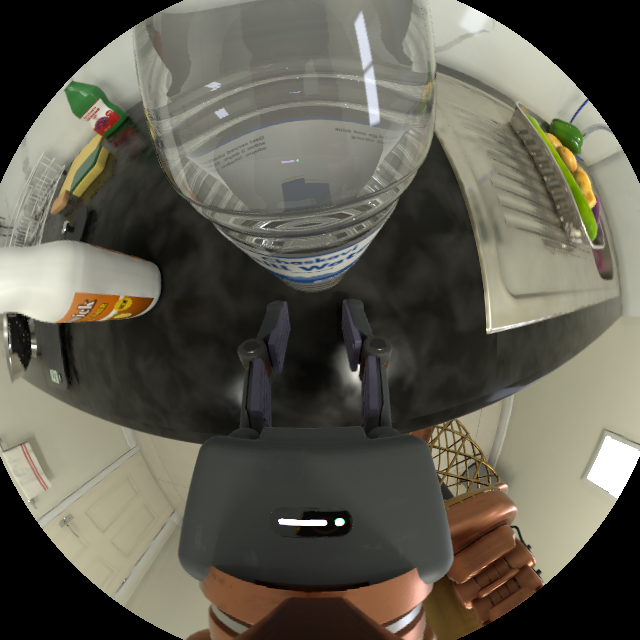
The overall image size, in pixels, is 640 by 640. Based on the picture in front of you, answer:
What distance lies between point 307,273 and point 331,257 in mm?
19

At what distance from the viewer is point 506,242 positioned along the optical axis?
16.4cm

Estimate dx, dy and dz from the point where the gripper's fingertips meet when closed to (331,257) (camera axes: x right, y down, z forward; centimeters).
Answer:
(0.6, -2.3, -7.8)

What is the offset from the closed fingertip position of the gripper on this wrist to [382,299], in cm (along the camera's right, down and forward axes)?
(5.4, -2.1, 2.9)

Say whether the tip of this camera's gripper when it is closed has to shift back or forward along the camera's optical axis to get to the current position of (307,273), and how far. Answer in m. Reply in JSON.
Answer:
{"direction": "back", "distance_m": 0.060}

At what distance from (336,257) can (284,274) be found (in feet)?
0.096

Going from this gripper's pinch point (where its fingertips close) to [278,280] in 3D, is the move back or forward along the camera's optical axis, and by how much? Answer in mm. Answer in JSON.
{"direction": "forward", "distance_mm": 28}

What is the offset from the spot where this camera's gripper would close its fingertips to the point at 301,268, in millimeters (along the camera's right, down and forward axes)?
(-3, -21, -69)

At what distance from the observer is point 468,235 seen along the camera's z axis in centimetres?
16.3

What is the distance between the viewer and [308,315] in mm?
166

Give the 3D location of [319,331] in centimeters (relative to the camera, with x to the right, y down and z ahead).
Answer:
(0.0, 0.9, 16.6)

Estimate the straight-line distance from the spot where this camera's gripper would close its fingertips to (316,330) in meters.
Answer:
0.030

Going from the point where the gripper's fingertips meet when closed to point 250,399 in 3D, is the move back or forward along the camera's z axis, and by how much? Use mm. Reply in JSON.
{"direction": "back", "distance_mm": 59}

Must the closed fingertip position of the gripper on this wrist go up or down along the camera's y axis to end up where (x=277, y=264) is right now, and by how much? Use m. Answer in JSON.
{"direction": "up", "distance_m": 0.022}

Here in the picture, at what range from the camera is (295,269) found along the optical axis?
0.225ft

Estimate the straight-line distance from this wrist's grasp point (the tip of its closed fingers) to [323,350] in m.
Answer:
0.037

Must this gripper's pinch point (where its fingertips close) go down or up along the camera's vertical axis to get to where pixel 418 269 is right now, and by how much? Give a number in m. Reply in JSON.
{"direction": "up", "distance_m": 0.048}

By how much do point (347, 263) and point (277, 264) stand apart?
29mm

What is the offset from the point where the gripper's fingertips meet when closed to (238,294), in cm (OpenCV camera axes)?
(-6.5, -2.6, 2.9)

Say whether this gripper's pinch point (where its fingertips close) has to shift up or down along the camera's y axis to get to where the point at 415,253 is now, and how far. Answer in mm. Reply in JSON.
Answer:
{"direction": "up", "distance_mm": 63}
